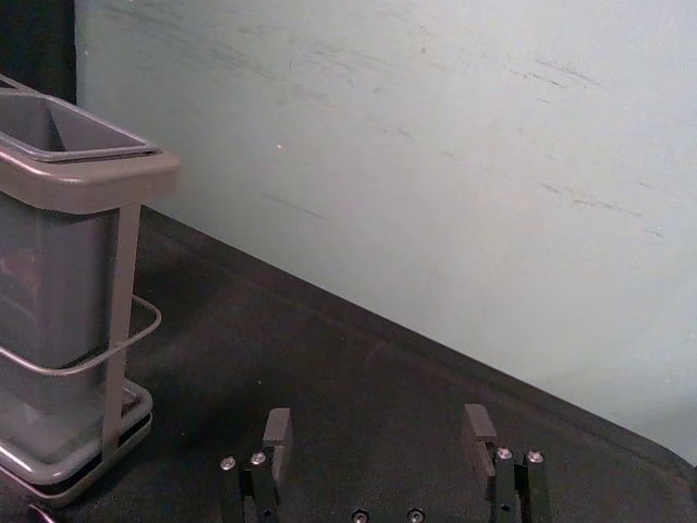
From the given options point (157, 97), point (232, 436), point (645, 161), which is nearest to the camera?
point (232, 436)

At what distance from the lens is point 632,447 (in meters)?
0.443

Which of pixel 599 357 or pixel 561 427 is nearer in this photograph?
pixel 561 427

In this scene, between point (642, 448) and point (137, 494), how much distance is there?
0.479 meters

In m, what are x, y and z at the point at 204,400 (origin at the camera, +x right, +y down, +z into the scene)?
(-0.114, 0.110, 0.340)

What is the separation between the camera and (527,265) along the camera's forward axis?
671 mm

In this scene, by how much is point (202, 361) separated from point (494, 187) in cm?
48.5

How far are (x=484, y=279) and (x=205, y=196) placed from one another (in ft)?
1.727

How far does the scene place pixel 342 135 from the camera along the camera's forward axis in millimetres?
689

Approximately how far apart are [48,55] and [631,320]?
1054 millimetres

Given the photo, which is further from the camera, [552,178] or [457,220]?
[457,220]

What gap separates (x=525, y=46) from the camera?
568 mm

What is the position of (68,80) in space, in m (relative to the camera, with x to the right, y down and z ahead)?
(-0.508, -0.332, 0.771)

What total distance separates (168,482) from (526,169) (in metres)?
0.581

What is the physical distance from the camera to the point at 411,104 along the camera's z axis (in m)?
0.639

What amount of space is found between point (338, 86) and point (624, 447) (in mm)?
597

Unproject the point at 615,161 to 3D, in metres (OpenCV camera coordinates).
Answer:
(0.367, -0.138, 0.582)

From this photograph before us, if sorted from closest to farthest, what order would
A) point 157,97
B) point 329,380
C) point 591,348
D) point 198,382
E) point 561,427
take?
point 198,382
point 329,380
point 561,427
point 591,348
point 157,97

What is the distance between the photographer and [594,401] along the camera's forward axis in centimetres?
71.8

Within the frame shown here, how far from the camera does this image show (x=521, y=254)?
66.8 centimetres

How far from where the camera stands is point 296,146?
71.9 centimetres

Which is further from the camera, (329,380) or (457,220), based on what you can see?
(457,220)

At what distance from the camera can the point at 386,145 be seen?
0.673m
